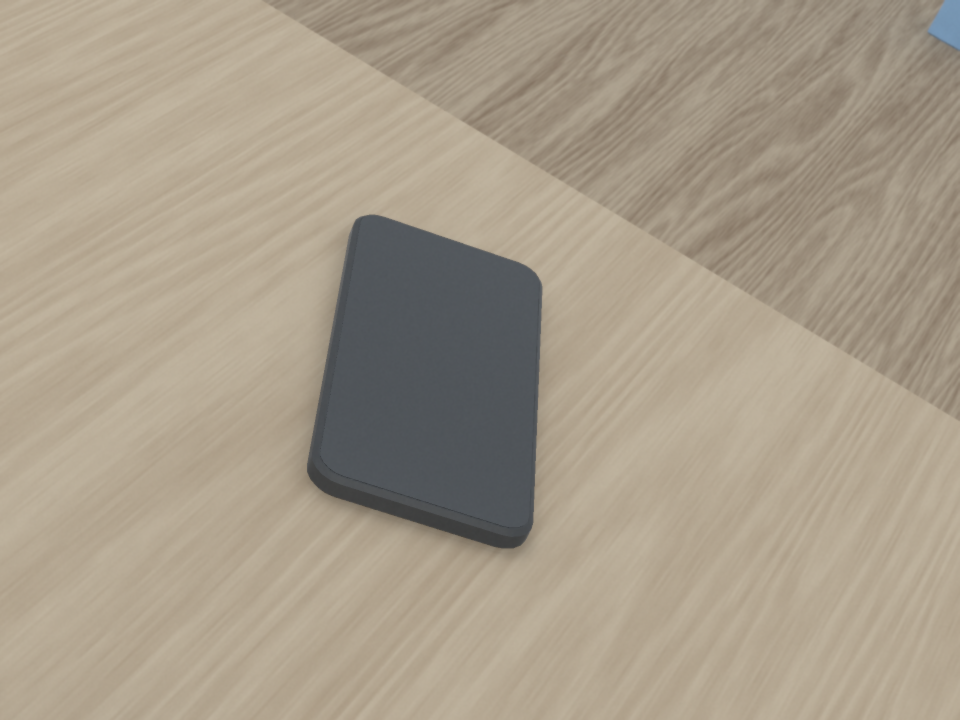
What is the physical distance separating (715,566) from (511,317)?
111 mm

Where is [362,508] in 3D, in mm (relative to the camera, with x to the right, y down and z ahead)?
(-34, 43, 582)

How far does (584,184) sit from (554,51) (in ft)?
1.081

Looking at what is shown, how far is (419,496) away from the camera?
58.2 centimetres

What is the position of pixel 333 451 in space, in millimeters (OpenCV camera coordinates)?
(-42, 27, 584)

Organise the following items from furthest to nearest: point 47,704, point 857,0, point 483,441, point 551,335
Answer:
1. point 857,0
2. point 551,335
3. point 483,441
4. point 47,704

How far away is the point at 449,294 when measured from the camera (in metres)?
0.667

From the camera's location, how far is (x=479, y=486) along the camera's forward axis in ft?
1.954

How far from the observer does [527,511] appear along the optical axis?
1.951 feet

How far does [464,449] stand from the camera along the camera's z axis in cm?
60.6

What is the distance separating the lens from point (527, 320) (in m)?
0.671

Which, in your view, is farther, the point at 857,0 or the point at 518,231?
the point at 857,0

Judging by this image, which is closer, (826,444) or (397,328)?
(397,328)

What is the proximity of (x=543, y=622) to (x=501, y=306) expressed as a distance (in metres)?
0.136

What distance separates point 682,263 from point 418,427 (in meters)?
0.183

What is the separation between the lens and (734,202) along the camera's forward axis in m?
2.668

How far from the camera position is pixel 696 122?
280.6 centimetres

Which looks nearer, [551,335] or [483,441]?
[483,441]

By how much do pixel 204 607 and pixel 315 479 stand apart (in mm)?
64

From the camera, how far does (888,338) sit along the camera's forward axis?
8.334 feet

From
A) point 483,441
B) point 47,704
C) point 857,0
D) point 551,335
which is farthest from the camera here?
point 857,0

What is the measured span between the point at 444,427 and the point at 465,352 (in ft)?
0.135

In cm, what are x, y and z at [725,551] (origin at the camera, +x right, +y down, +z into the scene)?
(7.7, 6.0, 62.8)
